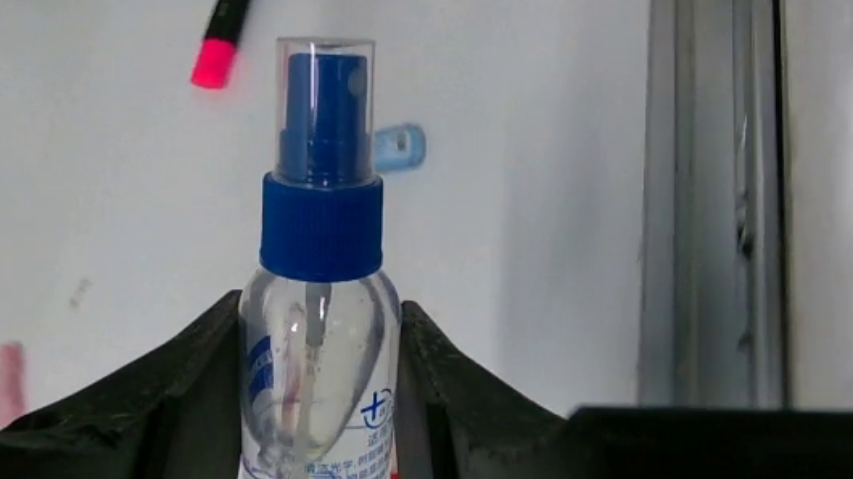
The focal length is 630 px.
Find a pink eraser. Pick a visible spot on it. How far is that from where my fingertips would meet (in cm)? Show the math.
Where the fingertips would meet: pixel (320, 311), depth ≈ 14.9 cm
Pink eraser: pixel (211, 69), depth ≈ 45.5 cm
Ahead = object depth - fingertip depth = 45.5 - 14.9 = 30.6 cm
Right of the fingertips ≈ -9.1 cm
Down from the fingertips ≈ -14.0 cm
Total distance = sqrt(ahead^2 + right^2 + down^2) = sqrt(30.6^2 + (-9.1)^2 + (-14.0)^2) = 34.9 cm
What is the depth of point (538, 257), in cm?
35.5
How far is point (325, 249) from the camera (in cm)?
11.0
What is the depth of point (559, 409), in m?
0.33
